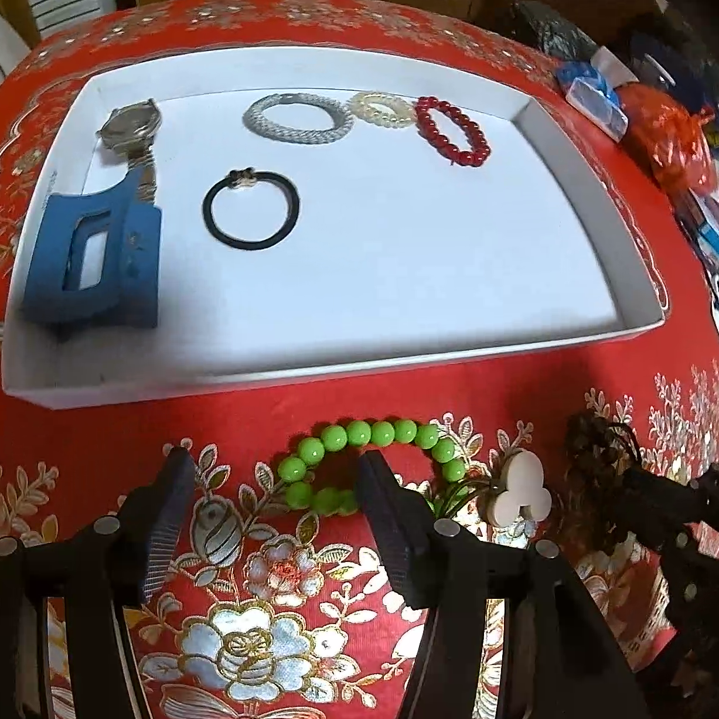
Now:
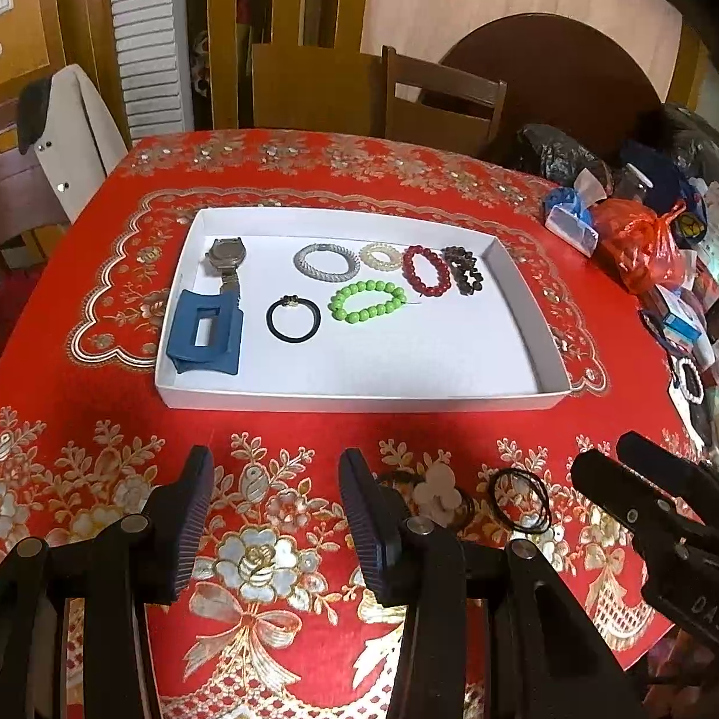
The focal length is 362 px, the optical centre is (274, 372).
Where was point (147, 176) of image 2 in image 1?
[43, 70]
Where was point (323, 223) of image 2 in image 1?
[285, 66]
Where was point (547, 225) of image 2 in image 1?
[568, 99]
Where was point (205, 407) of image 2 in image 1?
[108, 401]
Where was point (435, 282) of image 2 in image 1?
[467, 146]
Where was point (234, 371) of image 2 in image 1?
[151, 321]
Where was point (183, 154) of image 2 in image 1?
[90, 37]
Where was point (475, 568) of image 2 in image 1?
on the gripper
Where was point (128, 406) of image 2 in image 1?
out of view
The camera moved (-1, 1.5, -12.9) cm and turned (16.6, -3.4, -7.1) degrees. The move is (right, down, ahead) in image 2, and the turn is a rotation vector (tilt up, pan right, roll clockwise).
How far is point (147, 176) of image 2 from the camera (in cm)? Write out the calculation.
Match in image 1: (43, 70)
Lens distortion: too large to triangulate
Depth by eye ≈ 44.9 cm
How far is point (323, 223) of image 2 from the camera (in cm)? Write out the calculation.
Match in image 1: (285, 66)
Lens distortion: too large to triangulate
Depth by eye ≈ 34.9 cm
